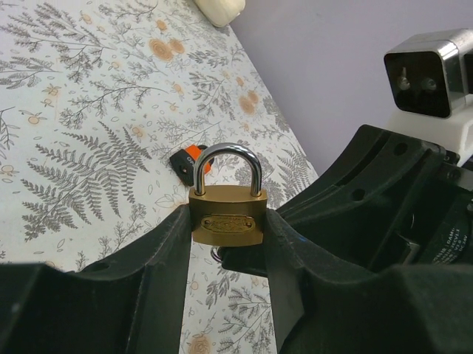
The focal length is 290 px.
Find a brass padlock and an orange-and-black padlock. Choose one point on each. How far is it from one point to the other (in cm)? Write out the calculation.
Brass padlock: at (227, 213), depth ~ 13.4 cm
Orange-and-black padlock: at (182, 160), depth ~ 35.3 cm
Offset across the image ~ 6.9 cm
Depth offset = 35.3 - 13.4 = 21.9 cm
Straight-line distance = sqrt(offset across the image**2 + depth offset**2) = sqrt(6.9**2 + 21.9**2) = 23.0 cm
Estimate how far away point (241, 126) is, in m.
0.51
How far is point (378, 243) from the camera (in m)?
0.16
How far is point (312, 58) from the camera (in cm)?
58.8
